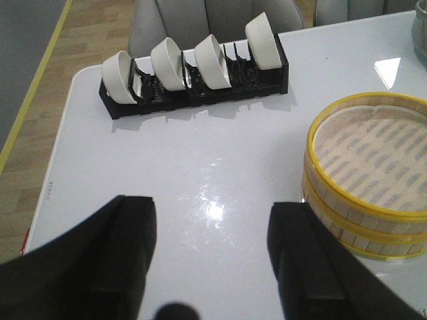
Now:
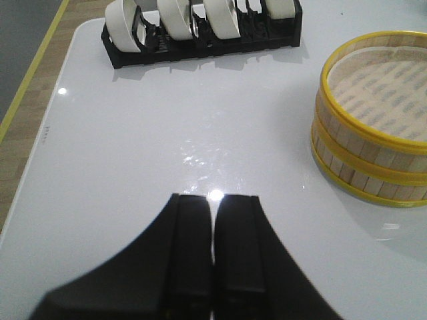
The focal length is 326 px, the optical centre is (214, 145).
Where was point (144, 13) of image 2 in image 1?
[139, 61]
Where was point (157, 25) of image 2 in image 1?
[152, 74]
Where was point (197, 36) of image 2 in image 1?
[190, 86]
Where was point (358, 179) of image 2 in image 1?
[347, 237]
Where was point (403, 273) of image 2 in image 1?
out of view
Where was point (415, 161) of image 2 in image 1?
[396, 226]
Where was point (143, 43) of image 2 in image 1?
[139, 95]
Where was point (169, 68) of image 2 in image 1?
[165, 117]
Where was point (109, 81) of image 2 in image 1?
[108, 132]
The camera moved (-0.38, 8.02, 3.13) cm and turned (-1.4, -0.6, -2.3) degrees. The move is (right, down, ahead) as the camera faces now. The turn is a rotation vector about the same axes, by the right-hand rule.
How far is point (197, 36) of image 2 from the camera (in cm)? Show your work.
Same point in image 1: (190, 86)
Lens distortion: small
With the camera's turn undone = (190, 86) rotated by (1.4, 0.6, 2.3) degrees = (196, 77)
Shift in y = 77 − 36 = 41 px
Pixels from centre = 77 − 145 = -68 px
Depth = (focal length × move down − pixels from centre × move ahead) / shift = (326 × 8.02 − (-68) × 3.13) / 41 = (2614.52 − (-212.84)) / 41 = 2827.36 / 41 = 69.0 cm
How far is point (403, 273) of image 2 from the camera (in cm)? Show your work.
Same point in image 1: out of view, so can't triangulate
Estimated depth ≈ 39.1 cm
